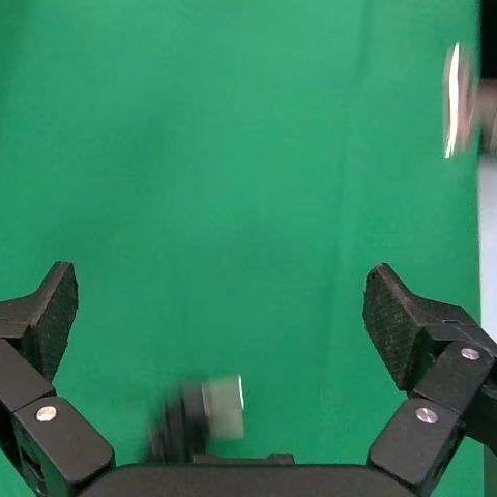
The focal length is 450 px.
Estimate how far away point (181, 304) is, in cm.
29.1
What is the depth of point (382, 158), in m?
0.322
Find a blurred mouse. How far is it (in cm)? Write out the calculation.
Location: (201, 416)
Opposite edges: (157, 421), (243, 417)
Size in pixels = √((243 - 157)² + (421 - 417)²) = 86 px
Actual size ≈ 5.3 cm
Depth = focal length · actual size / size in pixels = 450 · 5.3 / 86 = 27.7 cm
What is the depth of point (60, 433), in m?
0.083
